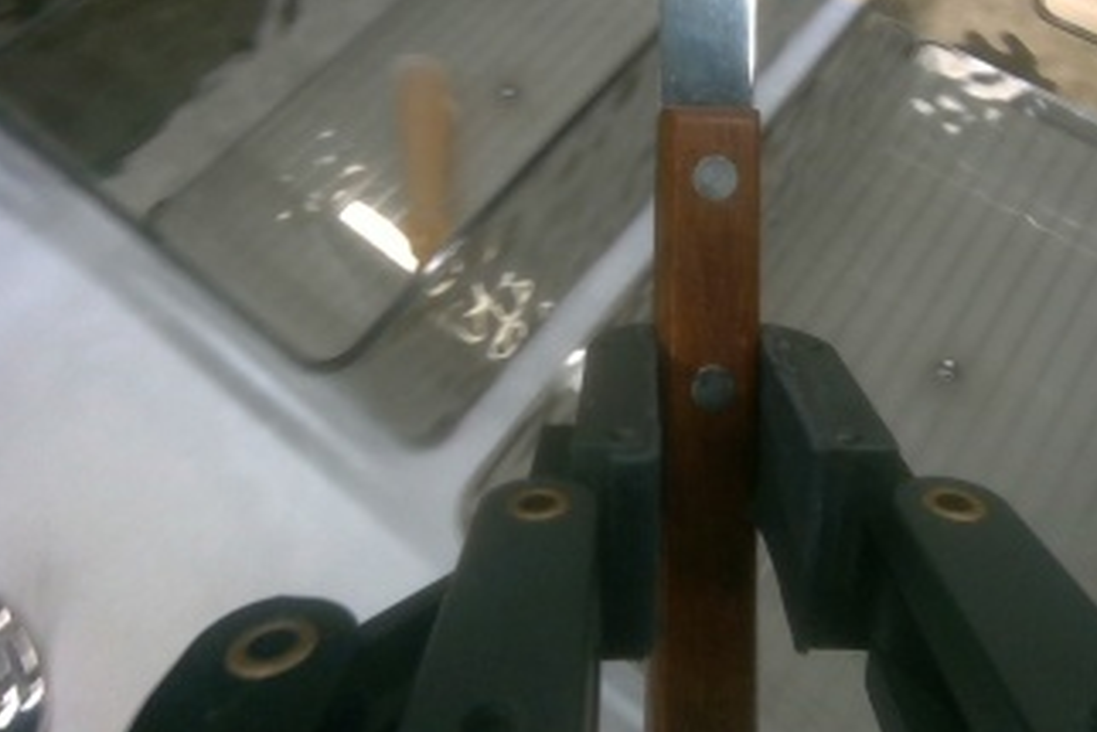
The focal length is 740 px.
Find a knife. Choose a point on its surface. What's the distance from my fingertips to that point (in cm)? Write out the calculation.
Where the fingertips would meet: at (698, 377), depth ≈ 11.2 cm
Knife: at (703, 267), depth ≈ 8.3 cm
Ahead = object depth − fingertip depth = 8.3 − 11.2 = -2.9 cm
Right of the fingertips ≈ -0.2 cm
Down from the fingertips ≈ -1.4 cm
Distance = √(ahead² + right² + down²) = √((-2.9)² + (-0.2)² + (-1.4)²) = 3.2 cm
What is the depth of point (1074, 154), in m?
0.275
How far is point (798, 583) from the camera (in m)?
0.071
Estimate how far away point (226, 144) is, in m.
0.286
